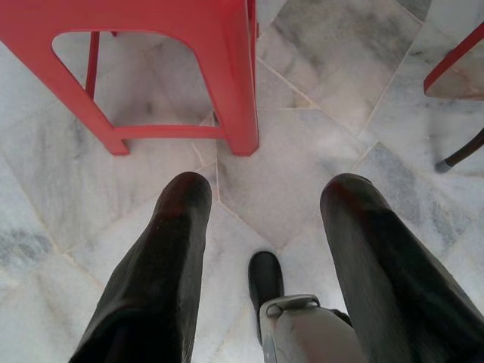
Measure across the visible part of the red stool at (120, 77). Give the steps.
Actual size ≈ 28.3 cm
Opposite edges: (38, 77), (254, 77)
Apparent size = 254 − 38 = 216 px
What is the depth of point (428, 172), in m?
0.690
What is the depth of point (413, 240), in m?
0.070
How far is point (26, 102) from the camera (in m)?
0.720
